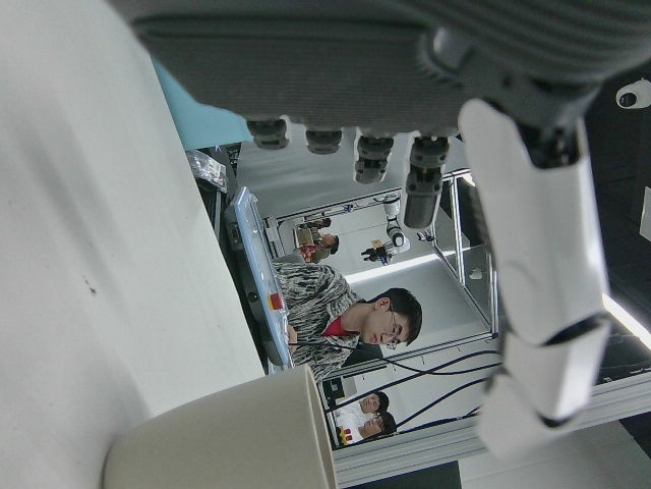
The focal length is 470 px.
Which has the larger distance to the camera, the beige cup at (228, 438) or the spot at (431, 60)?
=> beige cup at (228, 438)
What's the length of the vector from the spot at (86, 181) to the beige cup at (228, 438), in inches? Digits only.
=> 6.9
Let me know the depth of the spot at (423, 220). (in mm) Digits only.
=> 210
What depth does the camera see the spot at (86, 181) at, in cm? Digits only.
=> 28.4
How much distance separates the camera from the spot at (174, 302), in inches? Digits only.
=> 15.2
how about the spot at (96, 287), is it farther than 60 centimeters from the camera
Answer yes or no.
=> no
